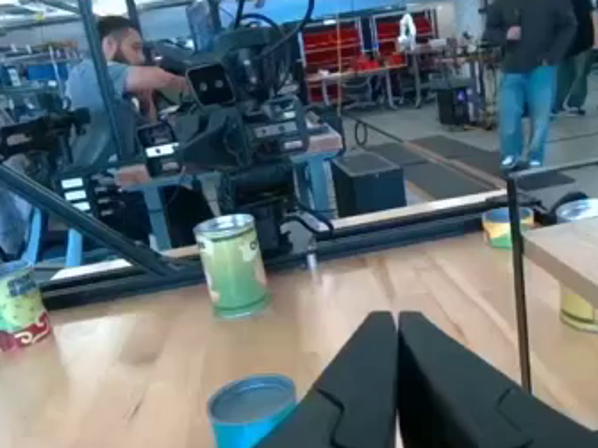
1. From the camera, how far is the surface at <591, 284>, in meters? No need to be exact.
I'd say 0.23 m.
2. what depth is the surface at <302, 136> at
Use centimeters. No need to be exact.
Approximately 59 cm.
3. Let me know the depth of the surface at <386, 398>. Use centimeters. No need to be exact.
7 cm.
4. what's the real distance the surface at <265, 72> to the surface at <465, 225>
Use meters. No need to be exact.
Approximately 0.35 m.
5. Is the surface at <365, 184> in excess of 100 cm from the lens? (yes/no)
yes
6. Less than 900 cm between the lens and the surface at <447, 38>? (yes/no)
yes
